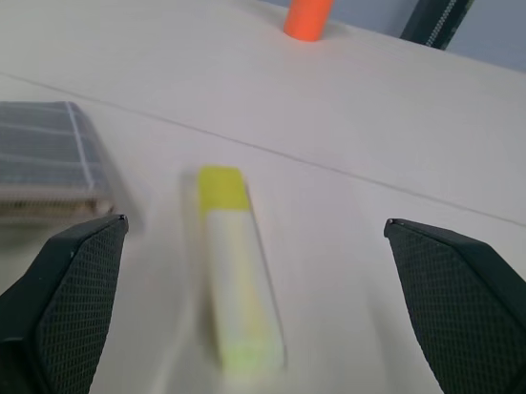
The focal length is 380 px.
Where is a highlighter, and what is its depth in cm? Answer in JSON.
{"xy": [237, 265], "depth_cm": 17.8}
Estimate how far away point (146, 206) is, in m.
0.207
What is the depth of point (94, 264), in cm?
7.8
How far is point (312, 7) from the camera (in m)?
0.465
